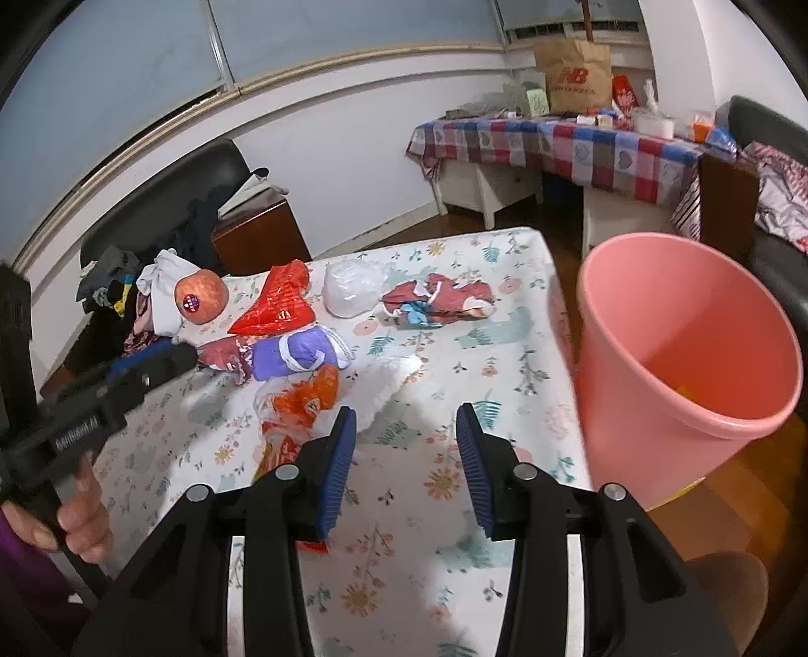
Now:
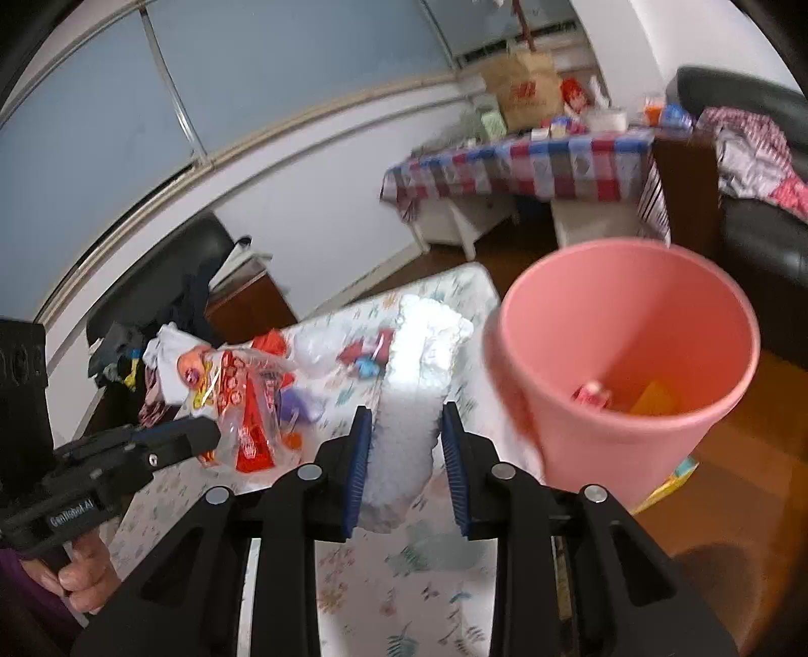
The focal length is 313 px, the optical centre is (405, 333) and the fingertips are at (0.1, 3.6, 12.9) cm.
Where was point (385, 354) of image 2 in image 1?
[440, 302]
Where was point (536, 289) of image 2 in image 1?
[605, 264]
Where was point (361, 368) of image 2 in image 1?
[409, 314]
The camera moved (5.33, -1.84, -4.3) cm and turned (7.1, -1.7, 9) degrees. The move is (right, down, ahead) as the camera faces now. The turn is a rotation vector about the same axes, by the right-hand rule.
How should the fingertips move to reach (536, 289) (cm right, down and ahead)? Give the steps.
Same point in image 1: (605, 264)
Lens distortion: too large to triangulate
Estimated depth ≈ 28.0 cm
Right of the camera ≈ 12.6 cm
Down from the camera ≈ -4.2 cm
Offset = (right, down, depth) - fingertips = (12.6, -4.2, 28.0) - (0.1, 3.6, 12.9) = (12.5, -7.8, 15.1) cm
Between the fingers? no
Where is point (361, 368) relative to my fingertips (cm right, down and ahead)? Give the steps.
Same point in image 1: (409, 314)
Lens distortion: small
Corrected for the turn = (409, 314) rotated by (-7.1, 1.7, -9) degrees = (418, 352)
Shift in x = 418 - 361 = 57 px
Pixels from centre = 418 - 405 = 13 px
Depth = (focal length × move right - pixels from centre × move ahead) / shift = (313 × 5.33 - 13 × (-4.3)) / 57 = (1668.29 - (-55.9)) / 57 = 1724.19 / 57 = 30.2 cm
Right of the camera = (x - centre x) × depth / focal length = (361 - 405) × 30.2 / 313 = -4.2 cm
Down from the camera = (y - centre y) × depth / focal length = (368 - 333) × 30.2 / 313 = 3.4 cm
Offset = (right, down, depth) - fingertips = (-4.2, 3.4, 30.2) - (0.1, 3.6, 12.9) = (-4.3, -0.2, 17.3) cm
Between the fingers? no
